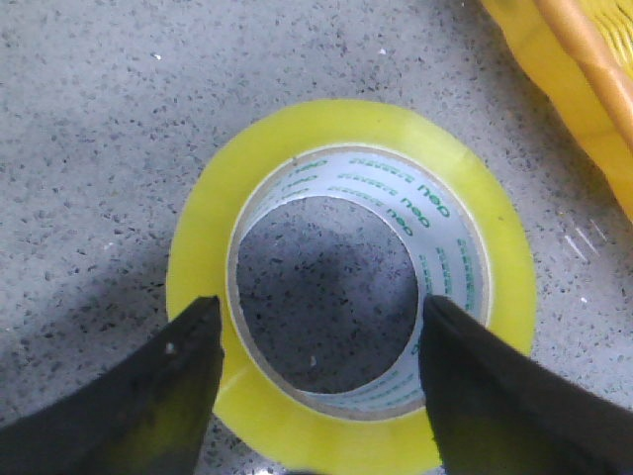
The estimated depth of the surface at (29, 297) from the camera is 158 millimeters.
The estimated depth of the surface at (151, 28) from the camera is 189 millimeters.
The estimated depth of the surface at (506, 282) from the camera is 155 millimeters.
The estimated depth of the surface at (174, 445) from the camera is 82 millimeters.
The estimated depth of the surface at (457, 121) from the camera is 211 millimeters.
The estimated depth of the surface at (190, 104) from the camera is 186 millimeters.
